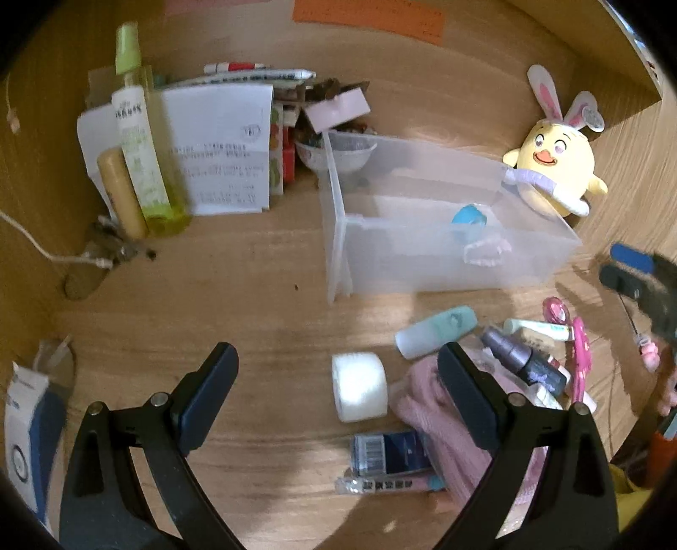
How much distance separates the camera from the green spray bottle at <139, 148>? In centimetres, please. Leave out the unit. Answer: 15.1
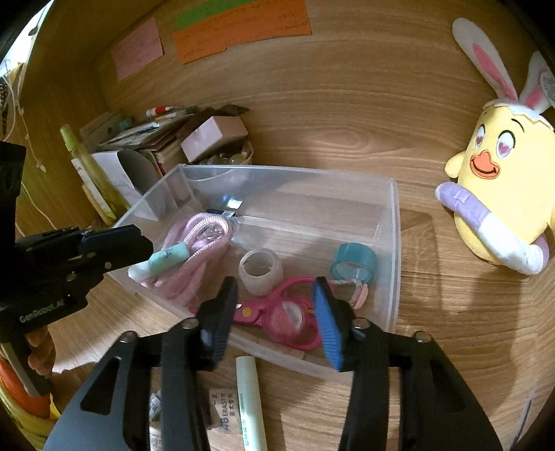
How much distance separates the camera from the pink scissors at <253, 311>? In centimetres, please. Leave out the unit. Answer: 16.9
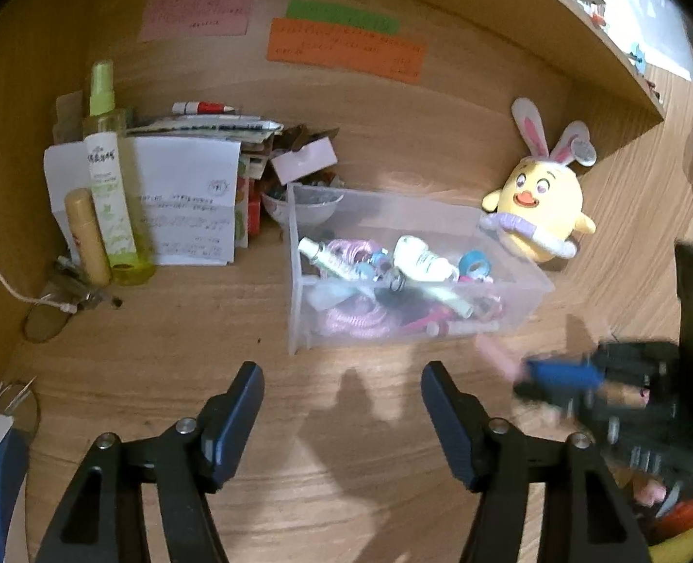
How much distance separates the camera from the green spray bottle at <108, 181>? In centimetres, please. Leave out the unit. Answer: 17.9
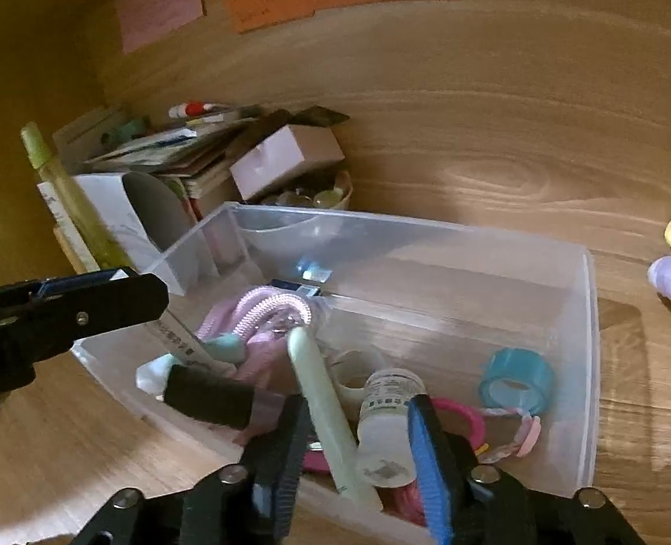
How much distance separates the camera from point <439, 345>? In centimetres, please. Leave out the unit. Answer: 22.2
